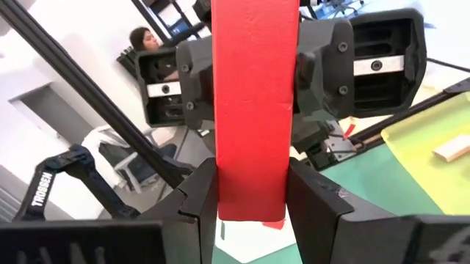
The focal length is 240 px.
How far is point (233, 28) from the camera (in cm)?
8.3
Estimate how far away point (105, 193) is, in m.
0.691
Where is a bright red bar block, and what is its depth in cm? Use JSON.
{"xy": [255, 24], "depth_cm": 8.3}
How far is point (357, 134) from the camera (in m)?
0.629
